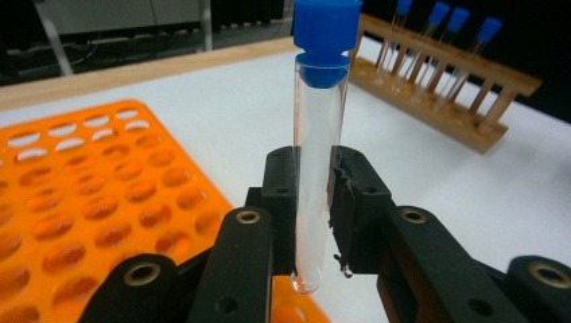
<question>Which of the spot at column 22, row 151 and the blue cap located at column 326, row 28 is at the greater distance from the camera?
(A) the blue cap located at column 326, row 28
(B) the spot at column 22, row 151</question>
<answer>(B) the spot at column 22, row 151</answer>
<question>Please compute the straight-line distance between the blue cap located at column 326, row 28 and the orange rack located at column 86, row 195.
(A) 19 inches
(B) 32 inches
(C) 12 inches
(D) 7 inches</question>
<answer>(D) 7 inches</answer>
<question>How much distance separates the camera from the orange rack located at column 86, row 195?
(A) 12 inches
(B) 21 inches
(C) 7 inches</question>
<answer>(C) 7 inches</answer>
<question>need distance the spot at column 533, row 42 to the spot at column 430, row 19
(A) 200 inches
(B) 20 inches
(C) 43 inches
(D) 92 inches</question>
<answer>(B) 20 inches</answer>
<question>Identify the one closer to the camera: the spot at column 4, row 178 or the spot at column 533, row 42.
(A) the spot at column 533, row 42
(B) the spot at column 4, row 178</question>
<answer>(B) the spot at column 4, row 178</answer>
